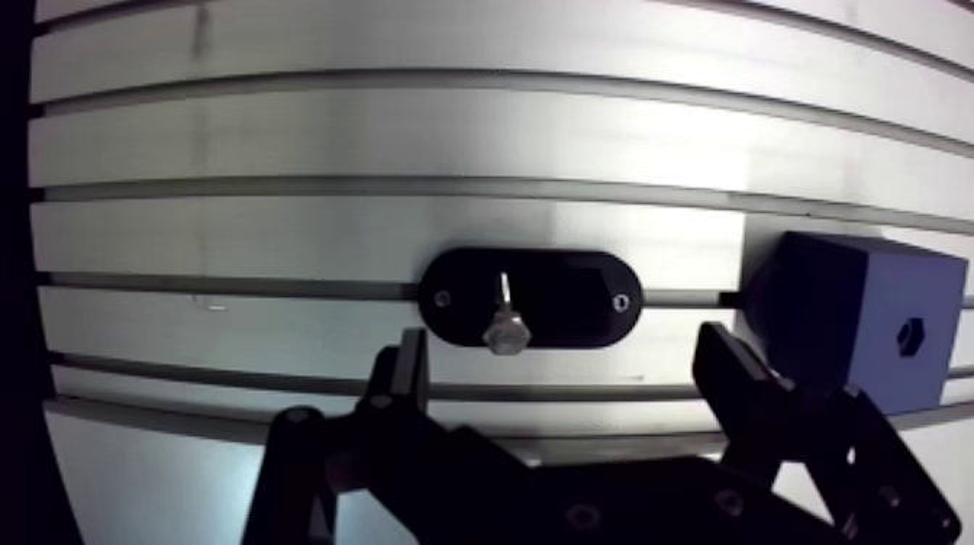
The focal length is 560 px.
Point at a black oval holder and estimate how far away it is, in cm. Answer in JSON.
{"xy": [580, 297], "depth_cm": 24.5}
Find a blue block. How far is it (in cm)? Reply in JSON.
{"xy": [855, 326], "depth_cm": 19.1}
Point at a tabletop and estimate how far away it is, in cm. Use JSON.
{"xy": [290, 144], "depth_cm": 24.7}
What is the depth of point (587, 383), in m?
0.27
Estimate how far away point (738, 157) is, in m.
0.25
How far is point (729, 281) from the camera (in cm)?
25.8
